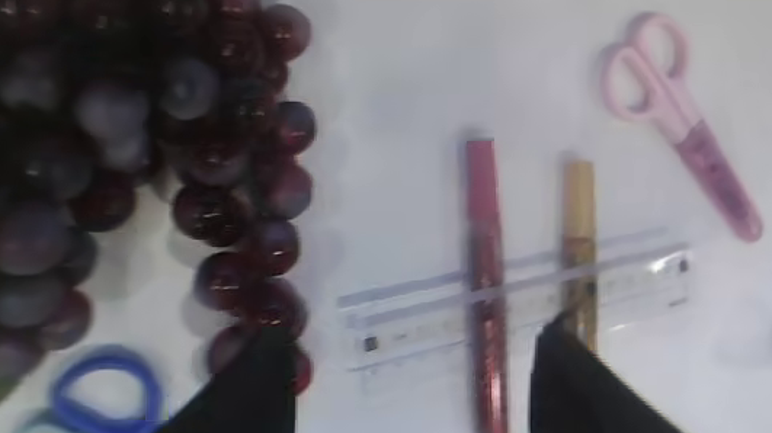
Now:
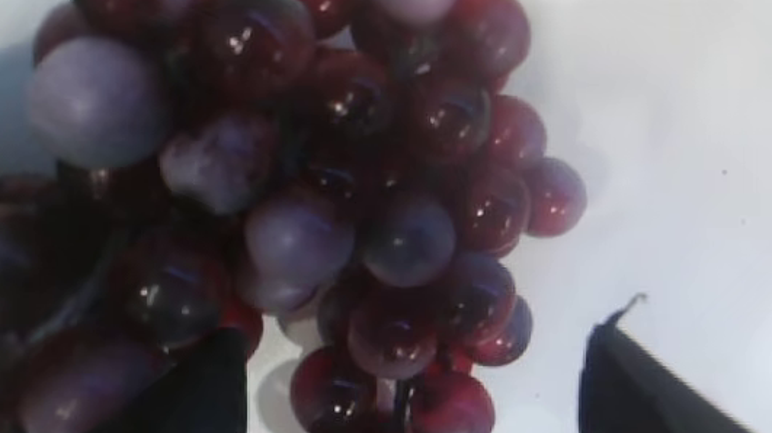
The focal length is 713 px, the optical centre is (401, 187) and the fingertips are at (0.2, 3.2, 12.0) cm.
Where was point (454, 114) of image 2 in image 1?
[178, 0]
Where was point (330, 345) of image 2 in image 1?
[187, 185]
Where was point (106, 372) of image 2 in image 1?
[28, 217]
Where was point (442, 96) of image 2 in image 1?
out of view
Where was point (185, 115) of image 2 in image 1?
[0, 64]
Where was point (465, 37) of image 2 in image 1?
out of view
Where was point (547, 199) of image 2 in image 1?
[272, 30]
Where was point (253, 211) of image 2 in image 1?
[72, 102]
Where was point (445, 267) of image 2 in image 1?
[217, 93]
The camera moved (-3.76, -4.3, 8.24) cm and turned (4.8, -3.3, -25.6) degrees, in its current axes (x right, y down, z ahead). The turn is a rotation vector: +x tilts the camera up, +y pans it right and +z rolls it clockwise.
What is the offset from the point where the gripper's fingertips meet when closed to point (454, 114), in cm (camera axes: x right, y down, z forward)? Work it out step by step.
Same point in image 1: (178, 0)
Lens distortion: small
With the camera's turn undone = (178, 0) rotated by (-4.8, 3.3, 25.6) degrees = (311, -3)
Shift in x = 311 − 454 = -143 px
Pixels from centre = 311 − 401 = -90 px
Depth = (focal length × move right − pixels from centre × move ahead) / shift = (713 × (-3.76) − (-90) × 8.24) / (-143) = (-2680.88 − (-741.6)) / (-143) = -1939.28 / (-143) = 13.6 cm
Right of the camera = (x − centre x) × depth / focal length = (454 − 401) × 13.6 / 713 = 1.0 cm
Down from the camera = (y − centre y) × depth / focal length = (114 − 187) × 13.6 / 713 = -1.4 cm
From the fingertips = (right, down, depth) − fingertips = (1.0, -1.4, 13.6) − (0.2, 3.2, 12.0) = (0.8, -4.6, 1.6) cm
Between the fingers? no
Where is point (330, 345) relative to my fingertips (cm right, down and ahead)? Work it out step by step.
Same point in image 1: (187, 185)
Lens distortion: small
With the camera's turn undone = (187, 185) rotated by (-4.8, 3.3, 25.6) degrees = (239, 161)
Shift in y = 161 − 345 = -184 px
Pixels from centre = 161 − 187 = -26 px
Depth = (focal length × move down − pixels from centre × move ahead) / shift = (713 × (-4.3) − (-26) × 8.24) / (-184) = (-3065.9 − (-214.24)) / (-184) = -2851.66 / (-184) = 15.5 cm
Right of the camera = (x − centre x) × depth / focal length = (330 − 401) × 15.5 / 713 = -1.5 cm
Down from the camera = (y − centre y) × depth / focal length = (345 − 187) × 15.5 / 713 = 3.4 cm
From the fingertips = (right, down, depth) − fingertips = (-1.5, 3.4, 15.5) − (0.2, 3.2, 12.0) = (-1.7, 0.2, 3.5) cm
Between the fingers? no
